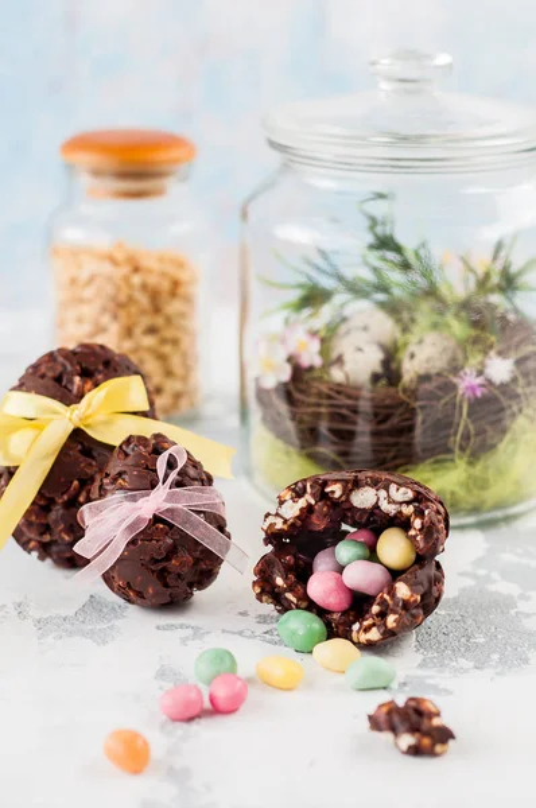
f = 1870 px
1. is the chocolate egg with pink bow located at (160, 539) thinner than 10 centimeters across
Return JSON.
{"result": true}
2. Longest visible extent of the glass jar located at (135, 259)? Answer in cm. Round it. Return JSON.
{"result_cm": 17}
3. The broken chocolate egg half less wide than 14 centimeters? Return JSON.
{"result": true}
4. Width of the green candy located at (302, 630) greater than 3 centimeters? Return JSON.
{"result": false}
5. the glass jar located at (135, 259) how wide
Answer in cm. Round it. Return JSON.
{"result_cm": 9}
